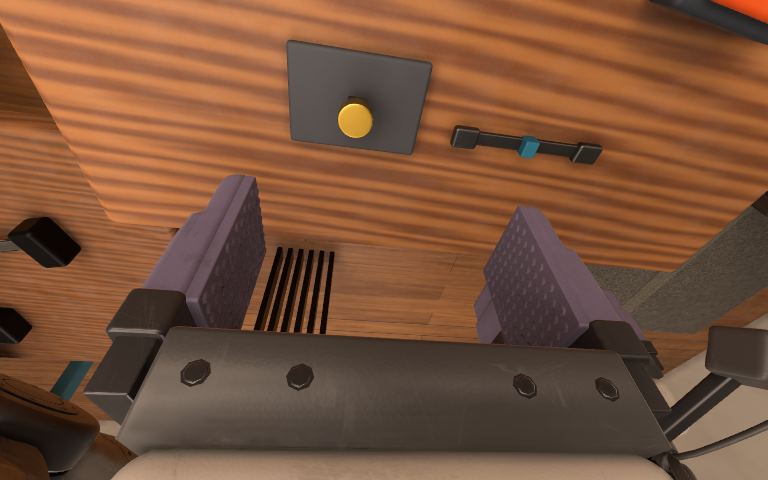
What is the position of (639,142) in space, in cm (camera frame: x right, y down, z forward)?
(30.3, -11.6, 39.0)

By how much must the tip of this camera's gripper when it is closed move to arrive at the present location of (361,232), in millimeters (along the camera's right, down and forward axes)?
(-33, -7, 348)

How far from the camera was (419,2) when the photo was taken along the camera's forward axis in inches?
11.44

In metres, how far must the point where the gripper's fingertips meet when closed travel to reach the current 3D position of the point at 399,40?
0.258

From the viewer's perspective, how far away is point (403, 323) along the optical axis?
2.084m

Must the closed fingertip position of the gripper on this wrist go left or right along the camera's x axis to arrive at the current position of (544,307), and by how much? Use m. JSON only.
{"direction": "right", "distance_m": 0.049}

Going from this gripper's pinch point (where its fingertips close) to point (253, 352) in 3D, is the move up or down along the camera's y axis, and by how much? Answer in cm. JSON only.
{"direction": "down", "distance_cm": 2.5}

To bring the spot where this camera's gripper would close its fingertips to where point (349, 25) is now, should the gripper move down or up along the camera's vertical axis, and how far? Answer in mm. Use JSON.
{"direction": "up", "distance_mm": 192}

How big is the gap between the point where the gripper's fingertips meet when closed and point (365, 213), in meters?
0.326

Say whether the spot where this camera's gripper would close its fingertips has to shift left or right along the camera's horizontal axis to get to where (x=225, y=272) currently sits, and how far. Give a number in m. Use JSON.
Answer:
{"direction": "left", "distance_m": 0.044}

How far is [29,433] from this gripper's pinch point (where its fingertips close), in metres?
0.238

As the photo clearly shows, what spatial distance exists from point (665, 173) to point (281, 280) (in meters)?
1.329

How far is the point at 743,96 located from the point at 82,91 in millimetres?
696

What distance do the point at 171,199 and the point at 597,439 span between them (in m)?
0.496

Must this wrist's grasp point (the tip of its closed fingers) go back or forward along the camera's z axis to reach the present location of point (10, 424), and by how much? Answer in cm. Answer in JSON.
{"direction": "forward", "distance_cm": 5.0}

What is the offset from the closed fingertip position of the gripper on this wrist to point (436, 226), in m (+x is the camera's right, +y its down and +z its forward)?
(0.075, -0.015, 0.343)

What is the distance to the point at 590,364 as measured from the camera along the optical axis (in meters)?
0.070

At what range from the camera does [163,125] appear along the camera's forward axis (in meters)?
0.362

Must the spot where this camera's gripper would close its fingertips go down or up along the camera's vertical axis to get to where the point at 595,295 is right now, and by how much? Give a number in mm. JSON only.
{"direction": "down", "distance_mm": 20}

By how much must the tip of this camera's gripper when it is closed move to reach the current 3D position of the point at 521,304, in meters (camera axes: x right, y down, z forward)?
(0.047, 0.027, -0.017)
